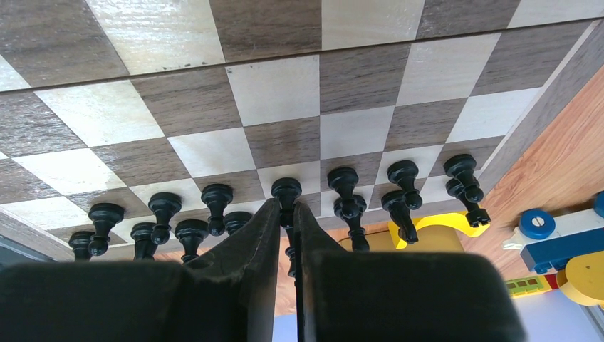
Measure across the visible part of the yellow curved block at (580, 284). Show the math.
Real span ≈ 4.2 cm
Edge pixels: (580, 256), (580, 303)
Apparent span = 303 - 256 = 47 px
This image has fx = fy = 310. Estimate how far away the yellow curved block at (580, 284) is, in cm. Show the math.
Distance = focal length · real span / apparent span = 310 · 4.2 / 47 = 27.7 cm
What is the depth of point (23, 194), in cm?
13.8
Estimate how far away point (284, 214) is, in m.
0.15
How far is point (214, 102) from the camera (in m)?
0.11
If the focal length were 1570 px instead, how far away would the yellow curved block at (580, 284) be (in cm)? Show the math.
Distance = focal length · real span / apparent span = 1570 · 4.2 / 47 = 140.3 cm
